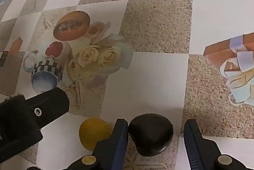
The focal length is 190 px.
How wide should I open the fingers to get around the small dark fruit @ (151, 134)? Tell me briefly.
27 millimetres
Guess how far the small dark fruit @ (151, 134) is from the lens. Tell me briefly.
Roughly 114 millimetres.
